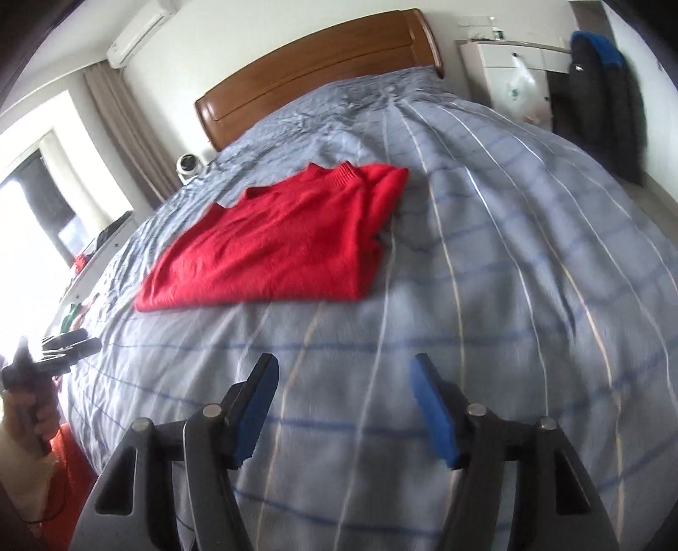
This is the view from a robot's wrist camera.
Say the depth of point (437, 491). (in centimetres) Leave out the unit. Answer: 8.8
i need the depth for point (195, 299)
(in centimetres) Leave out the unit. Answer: 24.2
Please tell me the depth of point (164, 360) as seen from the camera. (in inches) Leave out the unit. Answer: 8.1
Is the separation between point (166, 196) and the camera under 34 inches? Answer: No
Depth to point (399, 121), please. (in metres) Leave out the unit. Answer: 0.460
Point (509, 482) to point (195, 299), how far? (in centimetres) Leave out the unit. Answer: 29.3
